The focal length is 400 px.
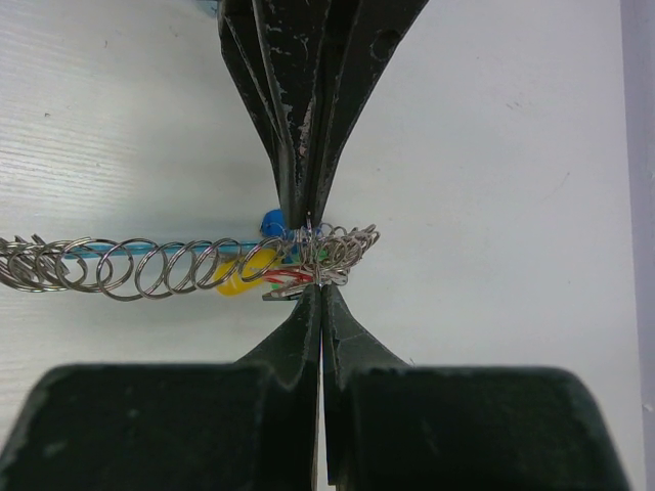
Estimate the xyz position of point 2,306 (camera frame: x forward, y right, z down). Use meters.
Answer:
(0.211, -0.173, 0.032)

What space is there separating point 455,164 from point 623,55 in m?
0.42

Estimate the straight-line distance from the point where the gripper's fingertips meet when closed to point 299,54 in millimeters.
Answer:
81

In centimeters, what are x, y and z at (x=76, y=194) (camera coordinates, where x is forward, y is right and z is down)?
(23.1, -14.7, -3.0)

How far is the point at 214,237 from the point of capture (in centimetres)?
26.7

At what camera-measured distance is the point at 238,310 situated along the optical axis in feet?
0.89

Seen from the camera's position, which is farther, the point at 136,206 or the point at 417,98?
the point at 417,98

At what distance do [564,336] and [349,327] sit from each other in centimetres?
44.0

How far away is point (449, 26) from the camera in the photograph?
39.6cm

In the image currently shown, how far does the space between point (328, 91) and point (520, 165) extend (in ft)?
1.25

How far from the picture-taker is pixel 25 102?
0.731 ft

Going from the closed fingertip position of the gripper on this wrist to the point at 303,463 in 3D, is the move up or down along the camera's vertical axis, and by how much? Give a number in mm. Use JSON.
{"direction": "down", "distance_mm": 20}

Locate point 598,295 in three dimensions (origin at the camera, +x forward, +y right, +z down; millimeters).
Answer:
(485, 332, 59)

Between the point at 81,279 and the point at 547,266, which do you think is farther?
the point at 547,266

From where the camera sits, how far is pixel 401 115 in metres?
0.36

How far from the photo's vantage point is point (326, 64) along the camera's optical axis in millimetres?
111

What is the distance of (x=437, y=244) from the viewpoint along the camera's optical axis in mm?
364

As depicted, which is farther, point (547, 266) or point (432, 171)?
point (547, 266)

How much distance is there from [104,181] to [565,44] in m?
0.55

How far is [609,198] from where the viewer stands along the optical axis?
0.52 meters

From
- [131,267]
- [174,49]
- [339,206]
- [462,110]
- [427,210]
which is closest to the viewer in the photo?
[131,267]

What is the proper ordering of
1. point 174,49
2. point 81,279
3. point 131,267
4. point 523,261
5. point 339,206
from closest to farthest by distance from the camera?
point 81,279
point 131,267
point 174,49
point 339,206
point 523,261

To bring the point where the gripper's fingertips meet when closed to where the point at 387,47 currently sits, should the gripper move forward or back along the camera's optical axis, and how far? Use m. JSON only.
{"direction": "back", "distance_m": 0.040}

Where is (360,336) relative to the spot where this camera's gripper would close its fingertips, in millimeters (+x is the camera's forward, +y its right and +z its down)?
(-55, 10, 4)

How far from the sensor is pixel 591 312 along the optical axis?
47.5 cm

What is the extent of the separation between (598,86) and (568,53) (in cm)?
7.0

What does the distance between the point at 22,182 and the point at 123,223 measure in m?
0.06
